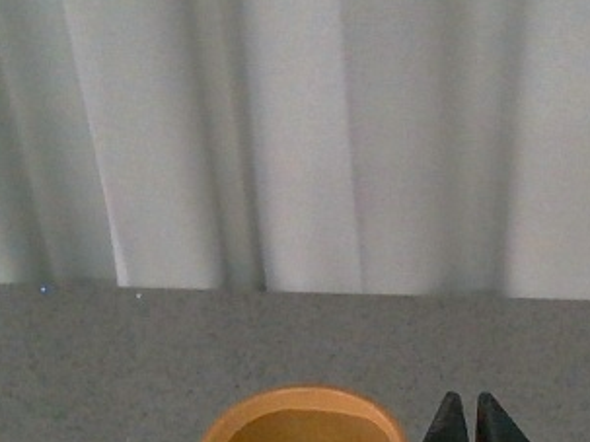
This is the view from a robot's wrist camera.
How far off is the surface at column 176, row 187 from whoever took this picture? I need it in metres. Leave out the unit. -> 0.595
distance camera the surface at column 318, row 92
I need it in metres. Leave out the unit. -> 0.533
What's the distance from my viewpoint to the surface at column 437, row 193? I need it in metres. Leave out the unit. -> 0.586
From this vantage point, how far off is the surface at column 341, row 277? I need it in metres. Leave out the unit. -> 0.612
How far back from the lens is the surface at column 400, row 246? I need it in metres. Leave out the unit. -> 0.598
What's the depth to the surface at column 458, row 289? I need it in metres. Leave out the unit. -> 0.632
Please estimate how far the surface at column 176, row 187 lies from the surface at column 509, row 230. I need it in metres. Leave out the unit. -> 0.255
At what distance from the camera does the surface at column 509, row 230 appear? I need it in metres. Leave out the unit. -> 0.586
